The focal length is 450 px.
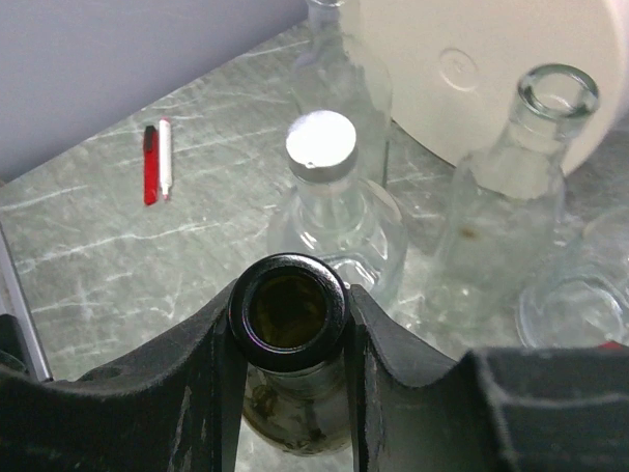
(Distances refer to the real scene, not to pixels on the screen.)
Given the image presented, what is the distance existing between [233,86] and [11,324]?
1.138ft

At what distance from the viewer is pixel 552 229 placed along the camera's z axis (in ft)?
0.766

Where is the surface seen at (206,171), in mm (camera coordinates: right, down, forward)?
(-118, -70, 492)

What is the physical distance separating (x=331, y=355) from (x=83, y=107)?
52.7 cm

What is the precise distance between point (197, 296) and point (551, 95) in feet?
1.134

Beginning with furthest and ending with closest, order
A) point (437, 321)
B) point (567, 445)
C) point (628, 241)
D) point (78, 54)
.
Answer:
point (78, 54), point (437, 321), point (628, 241), point (567, 445)

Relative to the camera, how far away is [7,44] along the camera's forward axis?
17.10 inches

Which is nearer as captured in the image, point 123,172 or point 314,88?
point 314,88

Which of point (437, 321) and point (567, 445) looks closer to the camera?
point (567, 445)

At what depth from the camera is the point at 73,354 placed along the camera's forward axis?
41.6cm

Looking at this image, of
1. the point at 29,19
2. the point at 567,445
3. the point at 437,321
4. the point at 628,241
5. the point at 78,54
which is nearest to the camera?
the point at 567,445

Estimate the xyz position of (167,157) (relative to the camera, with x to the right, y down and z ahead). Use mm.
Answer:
(-163, -87, 500)

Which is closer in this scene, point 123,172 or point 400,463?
point 400,463

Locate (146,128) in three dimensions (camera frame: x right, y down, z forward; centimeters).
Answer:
(-19.3, -12.4, 51.8)

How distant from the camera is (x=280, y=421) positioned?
0.481ft

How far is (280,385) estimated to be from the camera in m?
0.129

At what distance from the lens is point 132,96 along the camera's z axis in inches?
21.56

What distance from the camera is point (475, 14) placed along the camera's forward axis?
29.5 centimetres

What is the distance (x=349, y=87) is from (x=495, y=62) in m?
0.118

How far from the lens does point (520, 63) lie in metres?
0.297

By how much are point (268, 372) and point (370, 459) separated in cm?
3.9

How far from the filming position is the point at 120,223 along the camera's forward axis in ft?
1.556
